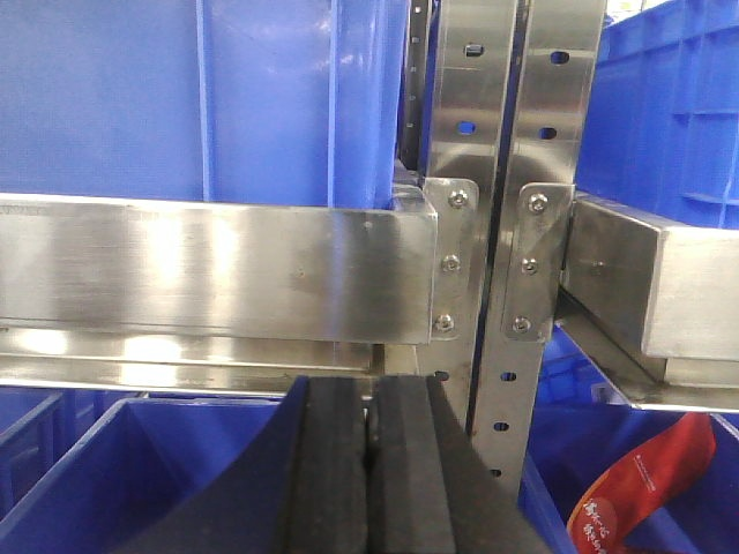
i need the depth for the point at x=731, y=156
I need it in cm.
roughly 33.3 cm

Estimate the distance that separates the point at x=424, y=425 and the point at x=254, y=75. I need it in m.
roughly 0.223 m

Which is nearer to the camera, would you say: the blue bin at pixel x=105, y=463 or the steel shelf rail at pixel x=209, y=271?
the steel shelf rail

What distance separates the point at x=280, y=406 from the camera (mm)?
roughly 101 mm

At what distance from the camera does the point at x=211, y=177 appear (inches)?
roughly 11.2 in

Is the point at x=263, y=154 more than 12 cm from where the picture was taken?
yes

